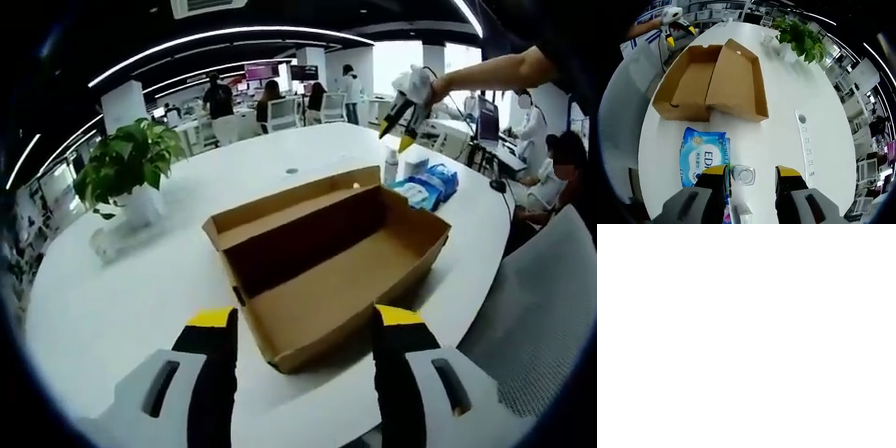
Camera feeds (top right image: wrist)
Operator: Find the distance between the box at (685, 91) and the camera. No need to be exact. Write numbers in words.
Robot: Twenty-seven centimetres.
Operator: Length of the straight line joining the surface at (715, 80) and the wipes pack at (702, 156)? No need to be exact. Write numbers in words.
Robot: Eighteen centimetres.
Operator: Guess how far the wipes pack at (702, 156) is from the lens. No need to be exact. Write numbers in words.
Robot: Nineteen centimetres.
